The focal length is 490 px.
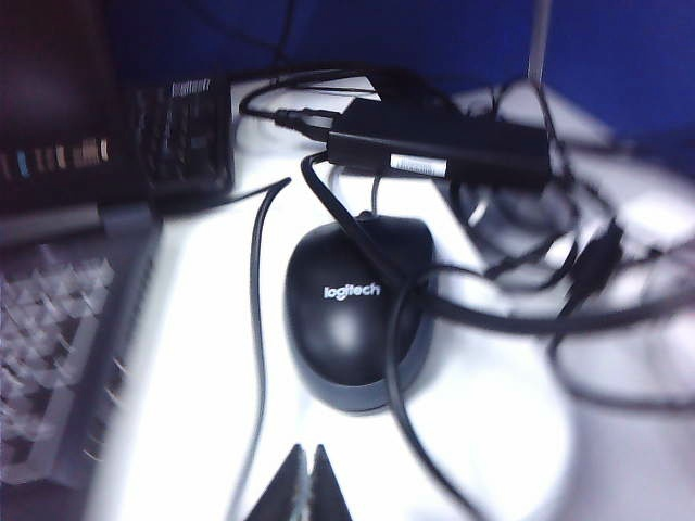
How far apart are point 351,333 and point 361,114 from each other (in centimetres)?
18.8

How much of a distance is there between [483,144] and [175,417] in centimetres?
21.9

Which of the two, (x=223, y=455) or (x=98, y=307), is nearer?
(x=223, y=455)

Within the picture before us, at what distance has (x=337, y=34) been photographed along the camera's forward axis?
1.639 feet

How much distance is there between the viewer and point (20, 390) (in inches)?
7.16

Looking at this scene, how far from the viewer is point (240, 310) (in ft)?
0.745

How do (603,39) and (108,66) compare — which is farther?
(603,39)

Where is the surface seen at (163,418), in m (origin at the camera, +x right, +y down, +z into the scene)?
(-0.071, 0.060, 0.185)

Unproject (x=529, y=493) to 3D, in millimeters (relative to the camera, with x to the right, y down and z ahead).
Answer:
(51, 69, 145)

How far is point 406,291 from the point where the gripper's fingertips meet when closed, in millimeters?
74

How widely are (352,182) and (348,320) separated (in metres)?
0.150

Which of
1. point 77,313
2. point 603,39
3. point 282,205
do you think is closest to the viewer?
point 77,313

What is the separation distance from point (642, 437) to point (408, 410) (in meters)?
0.094

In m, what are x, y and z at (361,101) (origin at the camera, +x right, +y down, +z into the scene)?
(0.005, -0.105, 0.330)

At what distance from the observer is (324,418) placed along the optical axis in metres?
0.179

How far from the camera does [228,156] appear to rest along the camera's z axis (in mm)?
320

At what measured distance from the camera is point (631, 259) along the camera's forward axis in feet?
0.812

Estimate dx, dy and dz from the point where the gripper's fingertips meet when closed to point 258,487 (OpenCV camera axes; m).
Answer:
(-0.022, 0.038, 0.067)

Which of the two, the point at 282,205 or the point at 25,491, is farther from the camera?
the point at 282,205

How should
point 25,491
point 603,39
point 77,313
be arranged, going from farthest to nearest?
point 603,39
point 77,313
point 25,491

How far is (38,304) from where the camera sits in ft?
0.739

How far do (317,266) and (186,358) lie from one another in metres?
0.070

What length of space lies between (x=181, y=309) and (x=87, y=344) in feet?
0.137

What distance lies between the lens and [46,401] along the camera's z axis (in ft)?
0.574

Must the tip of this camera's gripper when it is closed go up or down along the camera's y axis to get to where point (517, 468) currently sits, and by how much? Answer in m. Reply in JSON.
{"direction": "down", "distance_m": 0.027}

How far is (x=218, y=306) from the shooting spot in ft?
0.756

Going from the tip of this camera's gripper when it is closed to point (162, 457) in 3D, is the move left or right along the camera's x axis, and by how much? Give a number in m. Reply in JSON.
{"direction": "left", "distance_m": 0.058}
